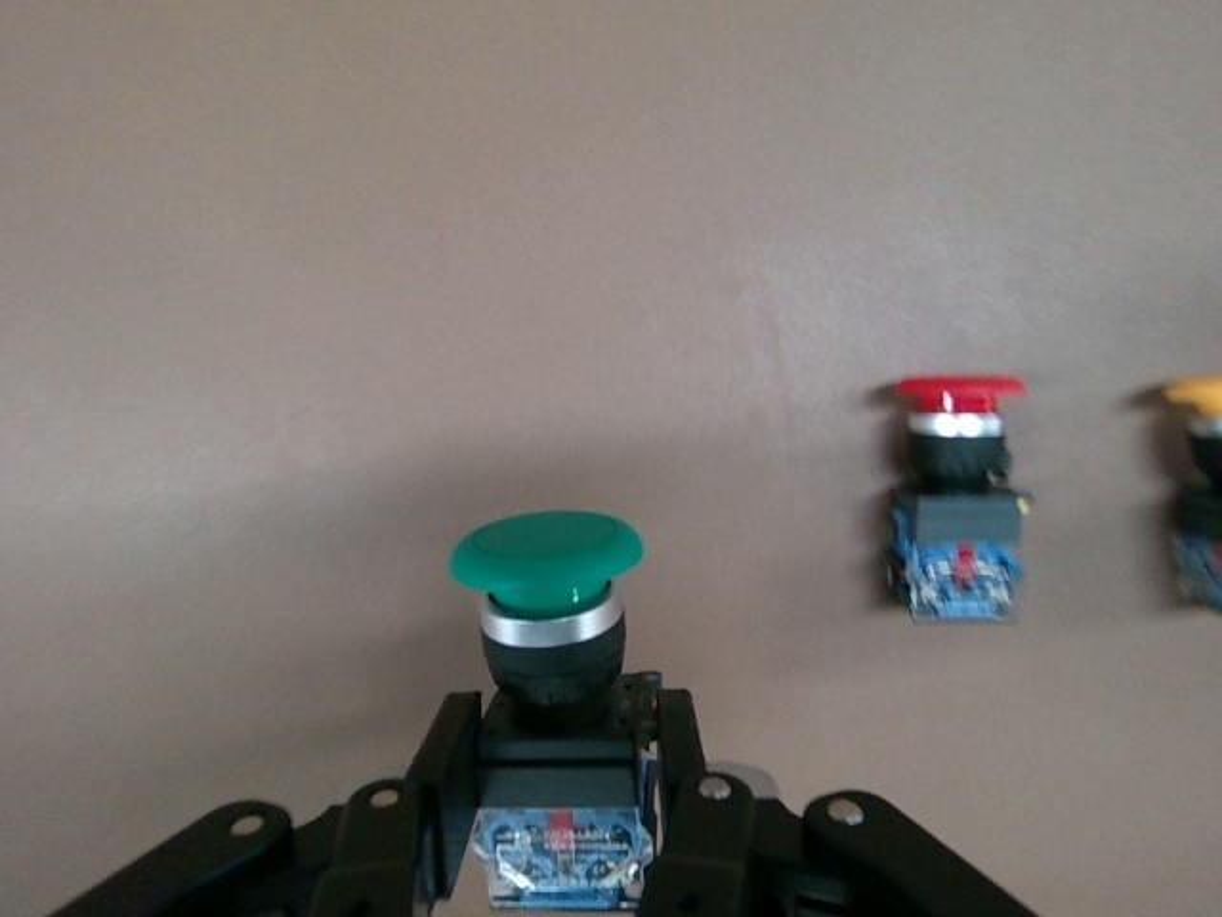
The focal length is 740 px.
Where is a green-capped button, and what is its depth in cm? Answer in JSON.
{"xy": [548, 564], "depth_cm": 13.8}
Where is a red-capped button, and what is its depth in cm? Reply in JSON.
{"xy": [940, 392], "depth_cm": 23.1}
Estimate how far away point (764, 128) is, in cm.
25.1
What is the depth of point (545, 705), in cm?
14.4
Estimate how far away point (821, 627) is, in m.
0.264
